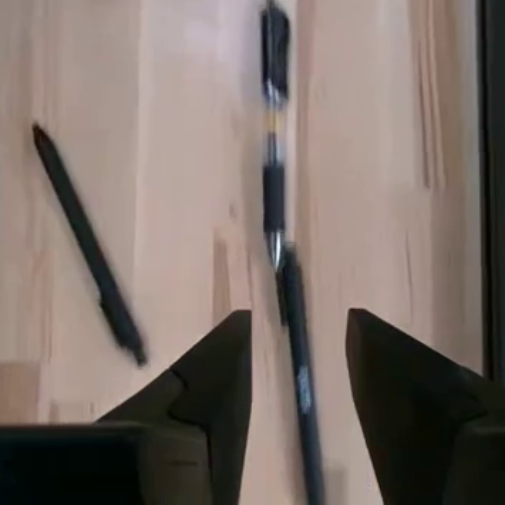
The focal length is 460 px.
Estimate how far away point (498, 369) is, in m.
0.228
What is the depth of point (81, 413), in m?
0.247
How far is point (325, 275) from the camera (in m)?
0.240
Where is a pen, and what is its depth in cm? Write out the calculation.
Location: (114, 306)
Opposite edges: (32, 125), (139, 364)
Span in pixels = sqrt((139 - 32)**2 + (364 - 125)**2) = 262 px
Actual span ~ 14.6 cm
Distance = focal length * actual span / span in pixels = 460 * 14.6 / 262 = 25.6 cm
